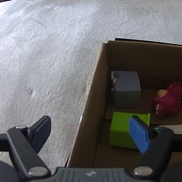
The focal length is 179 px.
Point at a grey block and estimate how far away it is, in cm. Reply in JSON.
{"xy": [126, 91], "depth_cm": 25.1}
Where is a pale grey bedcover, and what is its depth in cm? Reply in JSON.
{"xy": [8, 64], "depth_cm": 43.1}
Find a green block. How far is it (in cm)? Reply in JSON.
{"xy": [122, 128], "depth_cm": 21.2}
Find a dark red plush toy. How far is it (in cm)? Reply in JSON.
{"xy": [169, 99], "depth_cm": 23.8}
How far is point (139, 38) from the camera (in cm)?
42.3
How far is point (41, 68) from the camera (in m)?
0.395
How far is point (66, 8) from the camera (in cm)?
61.3
